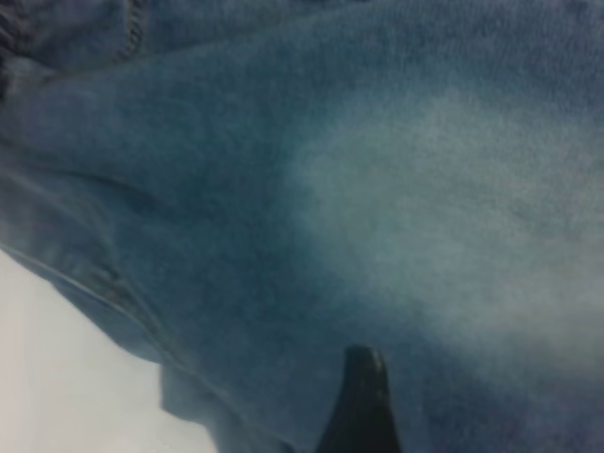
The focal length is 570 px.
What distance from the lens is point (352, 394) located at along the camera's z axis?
103 mm

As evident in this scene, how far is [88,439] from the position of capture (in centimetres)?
25.2
